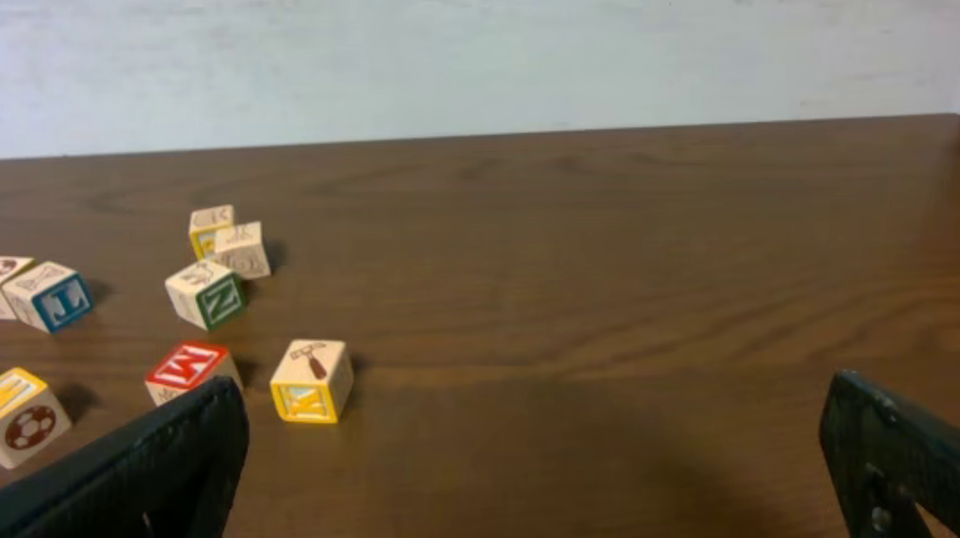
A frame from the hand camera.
1. If this photo were mirrored left to right, would the blue-faced cube located at (47,293) end up on the left half?
no
2. If this photo were rotated 90 degrees counterclockwise, would the blue-faced cube located at (47,293) end up nearer the top or bottom?
bottom
